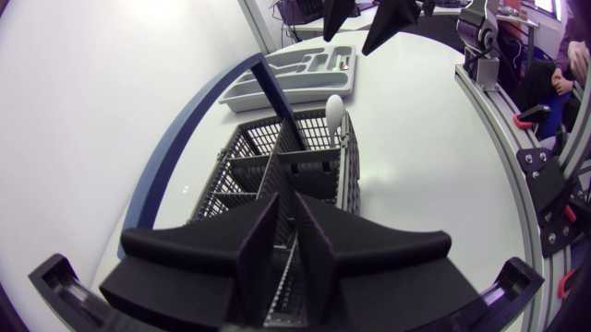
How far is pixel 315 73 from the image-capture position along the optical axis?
0.49 m

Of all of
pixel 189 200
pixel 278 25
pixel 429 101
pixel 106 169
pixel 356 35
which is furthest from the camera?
pixel 278 25

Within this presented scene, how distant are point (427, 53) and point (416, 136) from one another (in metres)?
0.37

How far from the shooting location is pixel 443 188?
0.735ft

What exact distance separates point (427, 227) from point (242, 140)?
0.27m

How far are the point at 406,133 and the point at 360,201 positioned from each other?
0.15 m

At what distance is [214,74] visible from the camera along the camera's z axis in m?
0.92

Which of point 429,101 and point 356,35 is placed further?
point 356,35

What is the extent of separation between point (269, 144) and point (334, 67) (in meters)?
0.38

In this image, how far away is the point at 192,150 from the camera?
1.756 feet

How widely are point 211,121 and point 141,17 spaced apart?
0.52 m

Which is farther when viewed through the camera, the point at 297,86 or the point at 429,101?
the point at 297,86

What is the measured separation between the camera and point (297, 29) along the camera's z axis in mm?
1215

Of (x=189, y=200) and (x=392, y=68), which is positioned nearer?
(x=189, y=200)

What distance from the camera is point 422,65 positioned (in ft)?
1.43

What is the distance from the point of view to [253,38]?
123.3 cm

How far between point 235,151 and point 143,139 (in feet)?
1.71

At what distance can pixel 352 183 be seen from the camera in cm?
19.3

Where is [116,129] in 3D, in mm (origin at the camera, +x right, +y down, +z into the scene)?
(-529, -65, 491)

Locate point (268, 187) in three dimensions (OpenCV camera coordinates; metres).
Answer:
(-0.018, 0.037, 0.202)

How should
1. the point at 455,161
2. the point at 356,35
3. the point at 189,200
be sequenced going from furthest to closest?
the point at 356,35
the point at 189,200
the point at 455,161

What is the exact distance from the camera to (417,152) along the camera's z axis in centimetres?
28.1

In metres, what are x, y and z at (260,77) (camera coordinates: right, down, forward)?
(-0.027, -0.076, 0.209)
